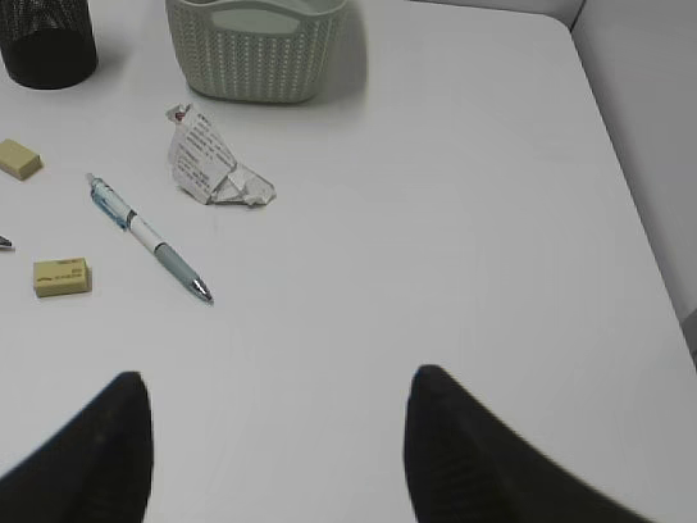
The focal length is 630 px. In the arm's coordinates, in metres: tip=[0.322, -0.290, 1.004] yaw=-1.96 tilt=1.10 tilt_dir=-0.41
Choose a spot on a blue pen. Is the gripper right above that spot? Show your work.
Blue pen: pixel (149, 239)
Spot straight below the gripper: below the image
Error right in the image ≈ -0.078 m
Error up in the image ≈ 0.239 m
Image right, in the arm's axes = (cos(yaw), sin(yaw)) = (cos(-1.96), sin(-1.96)) = (-0.379, -0.925)
Image up, in the arm's axes = (-sin(yaw), cos(yaw)) = (0.925, -0.379)
Move = error right × image right + error up × image up = -0.078 × (-0.379, -0.925) + 0.239 × (0.925, -0.379) = (0.251, -0.018) m
Goal = tip + move = (0.322, -0.290) + (0.251, -0.018) = (0.573, -0.308) m
Distance to move = √(0.251² + (-0.018)²) = 0.252 m
Lined up (within 0.02 m)? 0.252 ≥ 0.02, so no
